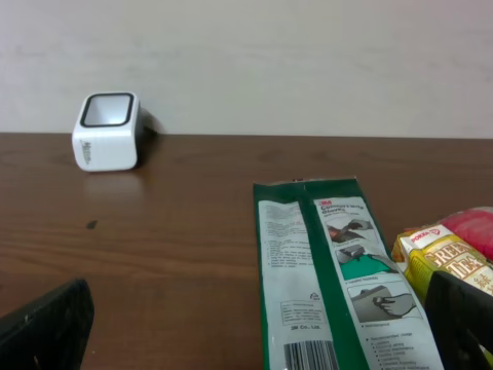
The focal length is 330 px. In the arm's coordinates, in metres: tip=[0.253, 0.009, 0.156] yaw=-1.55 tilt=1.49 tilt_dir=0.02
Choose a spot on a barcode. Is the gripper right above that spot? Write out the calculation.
Barcode: pixel (309, 355)
Going straight down, the gripper lands: below the picture
Error right in the picture ≈ 0.039 m
Error up in the picture ≈ 0.083 m
Picture right, in the arm's axes = (cos(yaw), sin(yaw)) = (cos(-1.55), sin(-1.55)) = (0.021, -1.000)
Picture up, in the arm's axes = (-sin(yaw), cos(yaw)) = (1.000, 0.021)
Move = error right * picture right + error up * picture up = 0.039 * (0.021, -1.000) + 0.083 * (1.000, 0.021) = (0.084, -0.037) m
New position = tip + move = (0.253, 0.009) + (0.084, -0.037) = (0.337, -0.028) m
Length of the move = sqrt(0.084^2 + (-0.037)^2) = 0.092 m
Lined up (within 0.02 m)? 0.092 >= 0.02, so no
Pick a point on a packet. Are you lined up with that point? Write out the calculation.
Packet: pixel (345, 319)
Going straight down, the gripper lands: below the picture
Error right in the picture ≈ 0.071 m
Error up in the picture ≈ 0.113 m
Picture right, in the arm's axes = (cos(yaw), sin(yaw)) = (cos(-1.55), sin(-1.55)) = (0.021, -1.000)
Picture up, in the arm's axes = (-sin(yaw), cos(yaw)) = (1.000, 0.021)
Move = error right * picture right + error up * picture up = 0.071 * (0.021, -1.000) + 0.113 * (1.000, 0.021) = (0.114, -0.069) m
New position = tip + move = (0.253, 0.009) + (0.114, -0.069) = (0.367, -0.060) m
Length of the move = sqrt(0.114^2 + (-0.069)^2) = 0.133 m
Lined up (within 0.02 m)? 0.133 >= 0.02, so no
